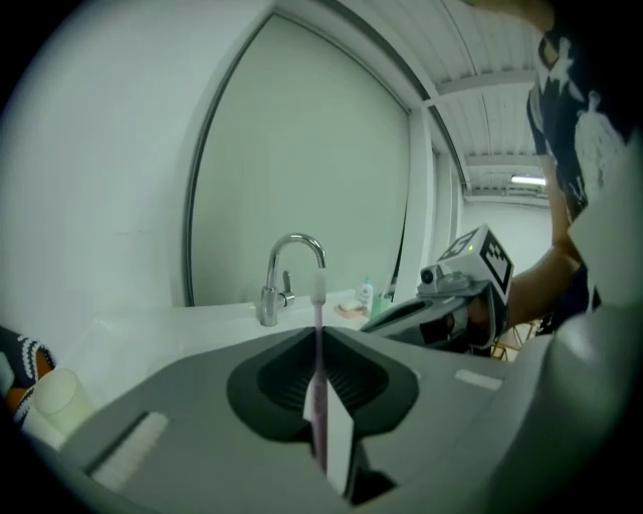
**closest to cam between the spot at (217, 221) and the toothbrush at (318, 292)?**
The toothbrush at (318, 292)

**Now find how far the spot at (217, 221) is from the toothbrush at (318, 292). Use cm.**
Roughly 51.5 cm

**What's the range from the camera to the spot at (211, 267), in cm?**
Roughly 47.0 cm

